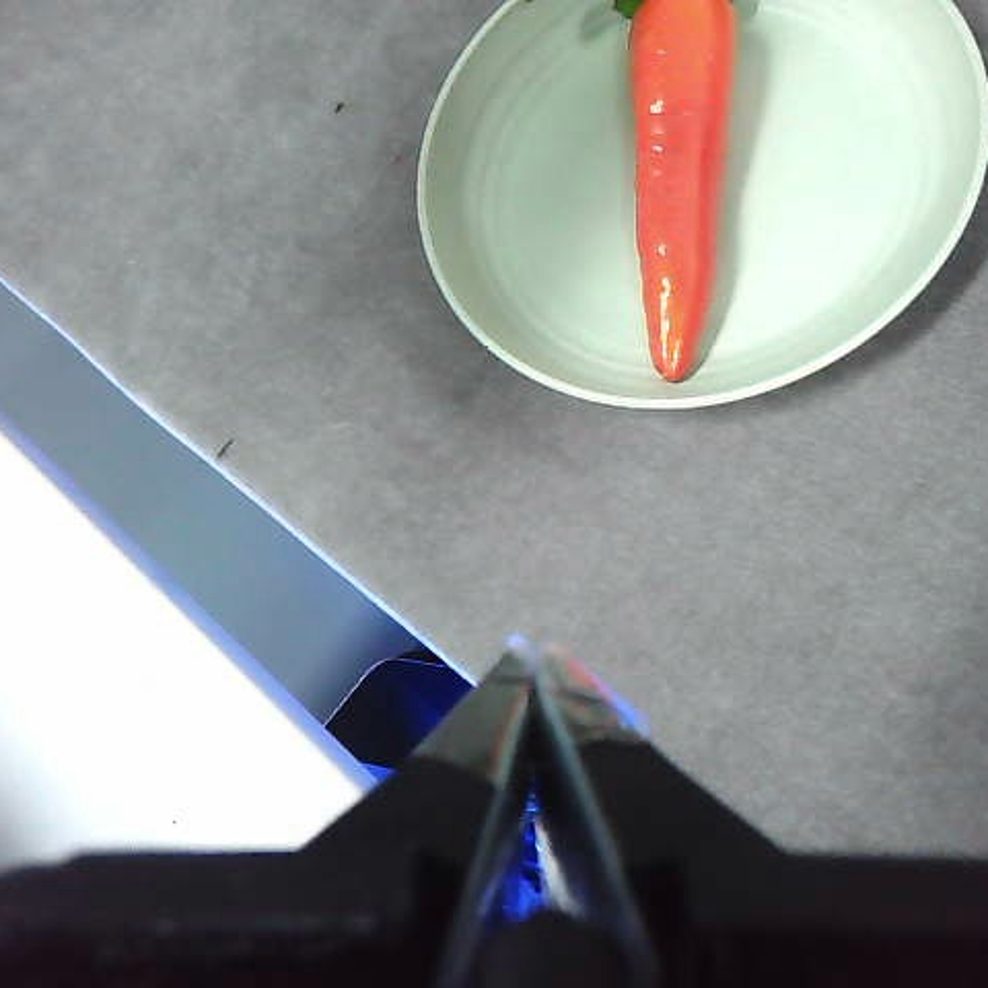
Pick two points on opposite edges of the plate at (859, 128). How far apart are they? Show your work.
True size ~ 18.9 cm
Edges: (418, 203), (974, 203)
Apparent size = 974 - 418 = 556 px
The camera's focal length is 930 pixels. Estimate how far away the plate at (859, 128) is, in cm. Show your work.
Depth = focal length * true size / apparent size = 930 * 18.9 / 556 = 31.6 cm
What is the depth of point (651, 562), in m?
0.314
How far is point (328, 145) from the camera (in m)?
0.397
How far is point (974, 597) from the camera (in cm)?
28.4
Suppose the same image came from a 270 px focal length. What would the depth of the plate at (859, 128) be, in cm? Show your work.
Depth = focal length * true size / apparent size = 270 * 18.9 / 556 = 9.2 cm
